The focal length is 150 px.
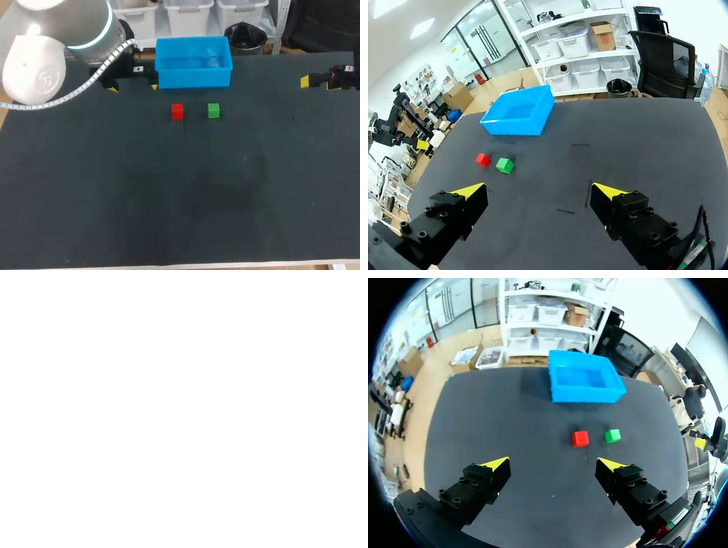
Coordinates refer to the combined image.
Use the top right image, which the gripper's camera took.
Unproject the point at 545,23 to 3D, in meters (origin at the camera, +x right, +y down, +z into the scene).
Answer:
(-0.013, -1.075, 1.074)

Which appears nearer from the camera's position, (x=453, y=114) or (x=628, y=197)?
(x=628, y=197)

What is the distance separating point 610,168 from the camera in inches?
10.71

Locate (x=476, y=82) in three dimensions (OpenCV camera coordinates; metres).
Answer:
(-2.240, -1.646, 3.928)

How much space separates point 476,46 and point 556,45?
3.224m

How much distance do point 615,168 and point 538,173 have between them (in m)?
0.174

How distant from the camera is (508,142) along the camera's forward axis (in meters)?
0.446

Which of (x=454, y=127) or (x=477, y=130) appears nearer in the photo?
(x=477, y=130)

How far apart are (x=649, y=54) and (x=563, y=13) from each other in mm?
1146

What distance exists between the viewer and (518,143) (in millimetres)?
428

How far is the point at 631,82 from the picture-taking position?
49.44 inches

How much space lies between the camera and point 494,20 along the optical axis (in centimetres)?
252.6

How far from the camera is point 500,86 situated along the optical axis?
2.871 meters

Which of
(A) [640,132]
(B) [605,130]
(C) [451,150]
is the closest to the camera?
(A) [640,132]

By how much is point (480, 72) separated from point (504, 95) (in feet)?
13.440

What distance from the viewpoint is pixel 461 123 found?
71.6 cm

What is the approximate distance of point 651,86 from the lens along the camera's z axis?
2.642 ft
